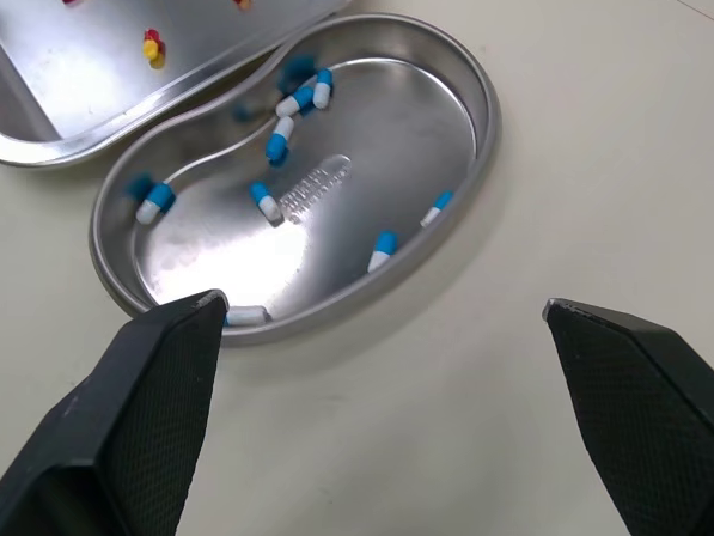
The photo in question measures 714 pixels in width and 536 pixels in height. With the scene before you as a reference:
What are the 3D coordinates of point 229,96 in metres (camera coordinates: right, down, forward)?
(-0.055, -0.073, 0.200)

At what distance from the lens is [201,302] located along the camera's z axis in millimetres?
89

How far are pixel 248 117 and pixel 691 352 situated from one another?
19.3cm

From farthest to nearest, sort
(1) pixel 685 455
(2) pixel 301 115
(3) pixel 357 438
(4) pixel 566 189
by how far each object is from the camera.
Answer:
(2) pixel 301 115 → (4) pixel 566 189 → (3) pixel 357 438 → (1) pixel 685 455

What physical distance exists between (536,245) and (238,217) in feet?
0.41

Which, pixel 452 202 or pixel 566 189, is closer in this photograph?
pixel 452 202

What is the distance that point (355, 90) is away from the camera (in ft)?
0.74

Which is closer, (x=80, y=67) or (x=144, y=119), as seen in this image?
(x=144, y=119)

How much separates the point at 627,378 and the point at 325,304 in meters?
0.10

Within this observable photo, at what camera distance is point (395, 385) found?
16.5 centimetres

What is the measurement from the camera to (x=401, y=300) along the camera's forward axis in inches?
7.10

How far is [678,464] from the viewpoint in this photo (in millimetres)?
63

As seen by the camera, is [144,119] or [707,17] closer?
[144,119]

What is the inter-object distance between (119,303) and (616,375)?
15.5 cm

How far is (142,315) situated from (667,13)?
0.29 meters

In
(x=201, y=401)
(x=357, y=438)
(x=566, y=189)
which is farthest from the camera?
(x=566, y=189)

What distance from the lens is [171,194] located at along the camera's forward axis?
0.20 meters

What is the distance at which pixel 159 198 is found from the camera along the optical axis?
0.20 metres

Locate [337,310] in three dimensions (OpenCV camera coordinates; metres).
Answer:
(-0.007, 0.015, 0.160)

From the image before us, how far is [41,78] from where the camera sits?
0.25 metres

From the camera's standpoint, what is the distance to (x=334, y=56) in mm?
229

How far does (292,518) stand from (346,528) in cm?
1.7

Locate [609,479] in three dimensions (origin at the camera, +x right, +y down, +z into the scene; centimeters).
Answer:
(4.3, 3.6, 7.9)
